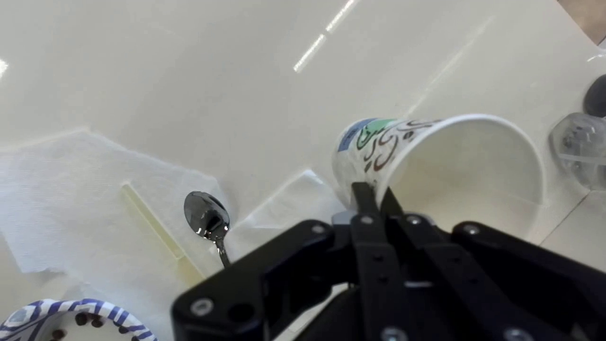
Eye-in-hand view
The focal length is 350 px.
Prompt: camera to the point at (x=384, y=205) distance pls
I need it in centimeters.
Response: Around 14.5 centimeters.

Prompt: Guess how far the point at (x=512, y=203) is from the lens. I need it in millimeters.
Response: Around 180 millimeters.

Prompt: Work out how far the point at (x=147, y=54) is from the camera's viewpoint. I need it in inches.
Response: Around 11.2 inches.

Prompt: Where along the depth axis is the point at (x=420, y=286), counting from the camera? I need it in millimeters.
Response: Around 97 millimeters.

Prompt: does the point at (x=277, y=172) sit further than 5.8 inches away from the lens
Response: Yes.

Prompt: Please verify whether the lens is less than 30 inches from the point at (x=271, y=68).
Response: Yes.

